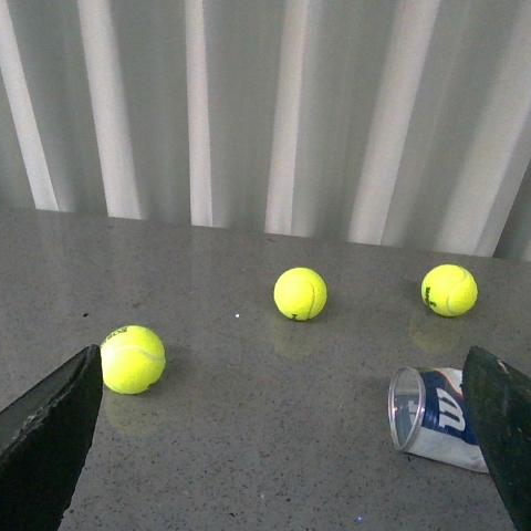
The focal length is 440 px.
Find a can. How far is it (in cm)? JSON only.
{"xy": [429, 419], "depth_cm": 36.1}
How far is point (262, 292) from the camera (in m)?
0.62
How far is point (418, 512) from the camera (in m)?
0.36
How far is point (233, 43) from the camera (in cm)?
62.9
